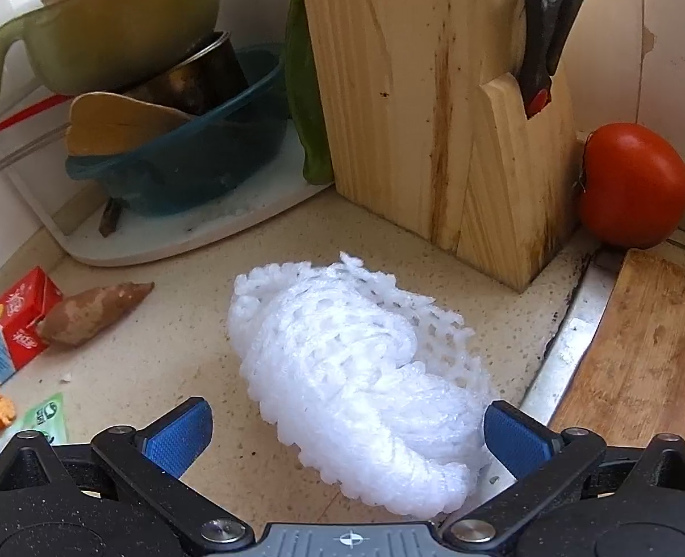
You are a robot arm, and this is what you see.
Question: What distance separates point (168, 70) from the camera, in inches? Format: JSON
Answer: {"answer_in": 10.6}

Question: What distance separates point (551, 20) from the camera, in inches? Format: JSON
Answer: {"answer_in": 4.8}

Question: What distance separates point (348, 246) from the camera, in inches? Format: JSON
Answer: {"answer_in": 10.6}

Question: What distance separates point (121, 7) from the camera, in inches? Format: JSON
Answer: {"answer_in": 8.1}

